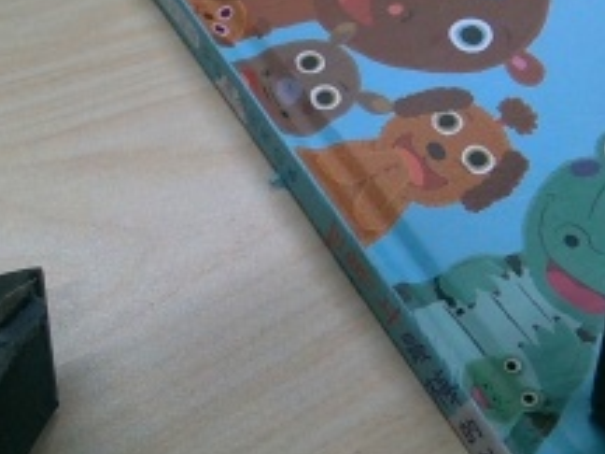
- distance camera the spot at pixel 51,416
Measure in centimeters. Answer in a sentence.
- The spot at pixel 51,416 appears at a camera distance of 9.5 centimeters.
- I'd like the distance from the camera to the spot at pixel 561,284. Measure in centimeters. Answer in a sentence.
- The distance from the camera to the spot at pixel 561,284 is 10.6 centimeters.
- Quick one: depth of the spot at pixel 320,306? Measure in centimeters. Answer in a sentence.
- The scene depth at the spot at pixel 320,306 is 11.6 centimeters.
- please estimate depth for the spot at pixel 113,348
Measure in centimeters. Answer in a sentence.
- Along the camera's viewing axis, the spot at pixel 113,348 is 10.3 centimeters out.
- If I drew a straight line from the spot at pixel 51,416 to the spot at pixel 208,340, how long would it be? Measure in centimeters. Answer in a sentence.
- The 3D distance between the spot at pixel 51,416 and the spot at pixel 208,340 comes to 2.9 centimeters.
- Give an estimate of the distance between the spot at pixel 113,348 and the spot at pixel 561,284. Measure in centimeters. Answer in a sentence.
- The spot at pixel 113,348 and the spot at pixel 561,284 sit about 7.8 centimeters from each other.
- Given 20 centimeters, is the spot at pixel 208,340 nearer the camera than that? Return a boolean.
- true
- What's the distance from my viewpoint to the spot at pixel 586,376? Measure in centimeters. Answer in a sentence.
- The z-distance from the camera to the spot at pixel 586,376 is 9.7 centimeters.
